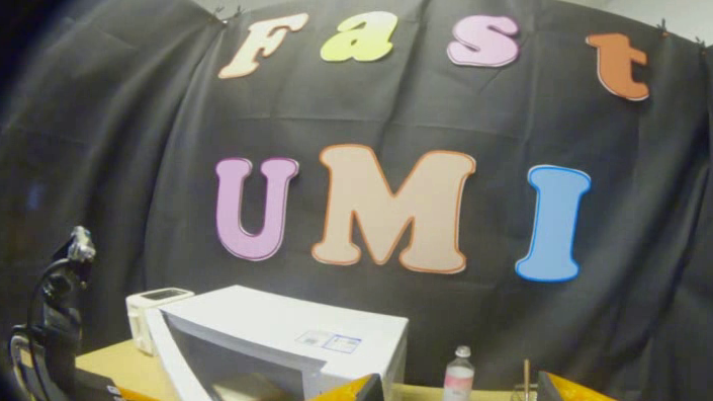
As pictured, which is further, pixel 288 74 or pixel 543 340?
pixel 288 74

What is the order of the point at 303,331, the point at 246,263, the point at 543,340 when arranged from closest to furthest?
the point at 303,331 → the point at 543,340 → the point at 246,263

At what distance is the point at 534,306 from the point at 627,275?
27.4cm

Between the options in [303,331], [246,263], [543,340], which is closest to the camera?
[303,331]

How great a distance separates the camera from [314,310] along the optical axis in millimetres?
634

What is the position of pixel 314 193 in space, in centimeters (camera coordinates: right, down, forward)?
(-11.3, -2.1, 85.2)

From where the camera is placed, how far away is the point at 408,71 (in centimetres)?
85.6

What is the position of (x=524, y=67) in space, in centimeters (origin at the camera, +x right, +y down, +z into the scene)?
(43.4, -45.2, 76.8)

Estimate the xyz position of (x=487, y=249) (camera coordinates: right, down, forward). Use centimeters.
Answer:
(31.2, 13.2, 71.9)

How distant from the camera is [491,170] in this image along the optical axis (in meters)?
0.749

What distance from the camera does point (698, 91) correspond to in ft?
1.758

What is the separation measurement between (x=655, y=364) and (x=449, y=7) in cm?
143.2

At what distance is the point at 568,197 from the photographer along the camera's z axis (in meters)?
0.679

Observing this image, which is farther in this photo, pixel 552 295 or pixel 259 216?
pixel 259 216

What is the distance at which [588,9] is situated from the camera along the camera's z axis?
74.1 centimetres

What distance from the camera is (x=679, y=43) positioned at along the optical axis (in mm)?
576

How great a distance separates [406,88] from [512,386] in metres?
0.961

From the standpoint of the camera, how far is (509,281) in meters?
0.693

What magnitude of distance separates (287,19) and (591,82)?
3.444 ft

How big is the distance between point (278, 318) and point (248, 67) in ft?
3.020

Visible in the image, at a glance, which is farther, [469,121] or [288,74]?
[288,74]

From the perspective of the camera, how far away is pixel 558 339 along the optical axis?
2.039 feet

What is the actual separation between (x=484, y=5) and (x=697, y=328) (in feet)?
4.229
